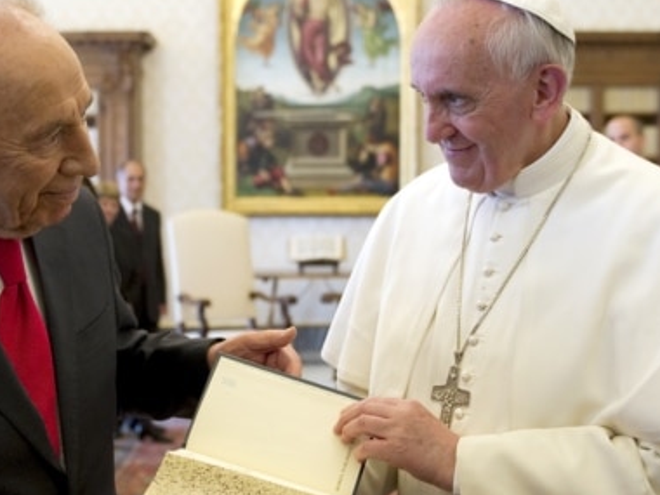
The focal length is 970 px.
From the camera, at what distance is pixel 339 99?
9.27 metres

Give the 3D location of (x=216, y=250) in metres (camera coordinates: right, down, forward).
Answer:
(-0.91, 0.03, 7.71)

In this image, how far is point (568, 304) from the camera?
5.54 ft

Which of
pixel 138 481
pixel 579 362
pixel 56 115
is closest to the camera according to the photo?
pixel 56 115

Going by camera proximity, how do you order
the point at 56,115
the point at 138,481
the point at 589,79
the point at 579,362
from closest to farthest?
1. the point at 56,115
2. the point at 579,362
3. the point at 138,481
4. the point at 589,79

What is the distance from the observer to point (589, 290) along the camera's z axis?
1.68 m

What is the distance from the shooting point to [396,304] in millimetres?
1862

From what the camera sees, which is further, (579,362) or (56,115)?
(579,362)

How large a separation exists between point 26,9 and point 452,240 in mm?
916

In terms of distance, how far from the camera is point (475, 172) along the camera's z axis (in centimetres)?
172

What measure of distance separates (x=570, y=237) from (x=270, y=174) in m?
7.57

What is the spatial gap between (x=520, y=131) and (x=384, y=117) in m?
7.65

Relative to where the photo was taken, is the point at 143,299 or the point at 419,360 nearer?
the point at 419,360

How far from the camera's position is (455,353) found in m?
1.79

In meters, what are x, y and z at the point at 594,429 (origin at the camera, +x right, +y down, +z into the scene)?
(0.42, 0.29, 1.58)

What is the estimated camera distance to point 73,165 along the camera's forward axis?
4.66ft

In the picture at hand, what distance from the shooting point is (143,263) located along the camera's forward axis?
6.93m

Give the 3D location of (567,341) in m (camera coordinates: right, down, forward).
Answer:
(0.40, 0.16, 1.67)

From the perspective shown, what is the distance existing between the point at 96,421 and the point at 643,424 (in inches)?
34.4

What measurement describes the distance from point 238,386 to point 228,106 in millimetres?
7724

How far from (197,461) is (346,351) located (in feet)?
1.63

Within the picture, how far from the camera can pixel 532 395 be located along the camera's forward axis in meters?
1.67

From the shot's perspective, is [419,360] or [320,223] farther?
[320,223]
